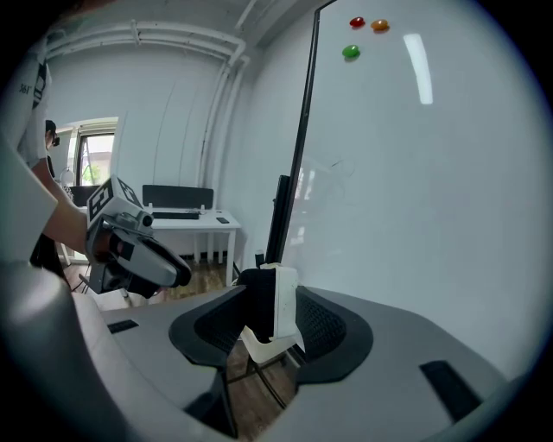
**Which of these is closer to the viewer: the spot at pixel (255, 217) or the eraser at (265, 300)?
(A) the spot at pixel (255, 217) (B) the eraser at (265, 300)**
B

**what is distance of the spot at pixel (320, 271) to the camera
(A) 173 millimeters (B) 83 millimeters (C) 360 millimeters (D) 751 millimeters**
A

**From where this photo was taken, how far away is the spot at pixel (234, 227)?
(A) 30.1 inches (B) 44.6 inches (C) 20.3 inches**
B

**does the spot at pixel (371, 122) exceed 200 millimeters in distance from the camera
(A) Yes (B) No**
B

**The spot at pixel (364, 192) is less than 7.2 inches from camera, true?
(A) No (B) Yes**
B

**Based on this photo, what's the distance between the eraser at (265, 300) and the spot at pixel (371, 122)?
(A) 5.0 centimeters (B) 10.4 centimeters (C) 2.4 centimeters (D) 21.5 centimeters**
D

